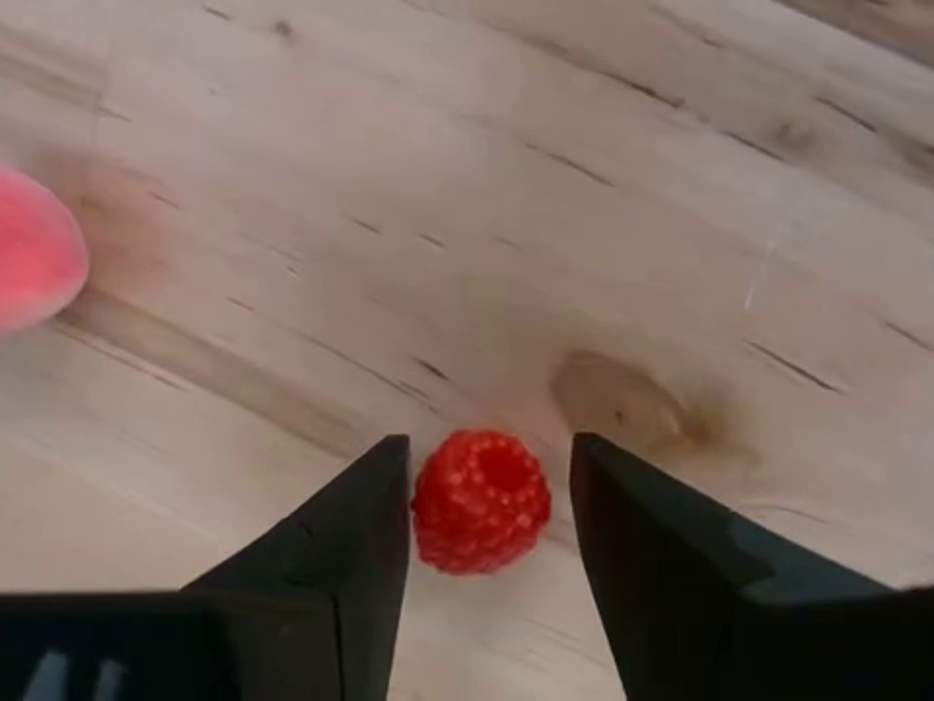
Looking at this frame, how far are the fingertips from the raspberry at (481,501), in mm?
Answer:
approx. 9 mm
